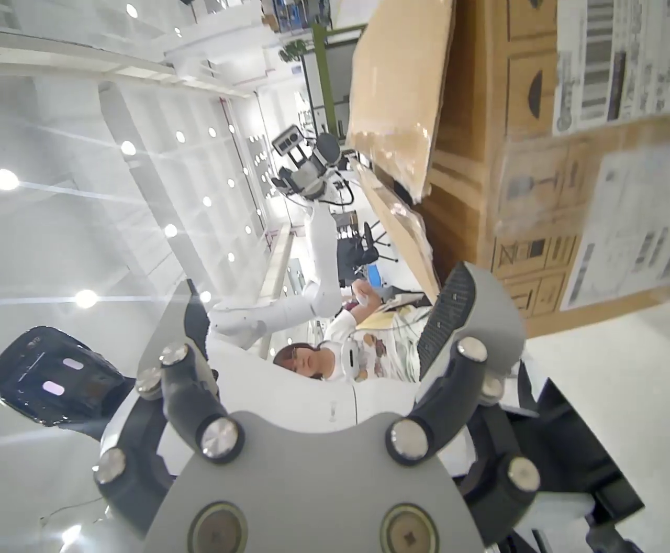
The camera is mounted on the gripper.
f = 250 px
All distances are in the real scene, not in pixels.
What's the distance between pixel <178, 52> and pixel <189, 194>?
I get 297.8 cm.
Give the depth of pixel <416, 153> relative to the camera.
Close to 12.5 cm.
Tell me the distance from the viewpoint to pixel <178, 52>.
Roughly 489.7 cm from the viewpoint.
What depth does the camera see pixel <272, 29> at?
499.0 cm from the camera.
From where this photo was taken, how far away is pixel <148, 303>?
It's about 418.3 cm away.
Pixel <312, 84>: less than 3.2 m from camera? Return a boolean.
True
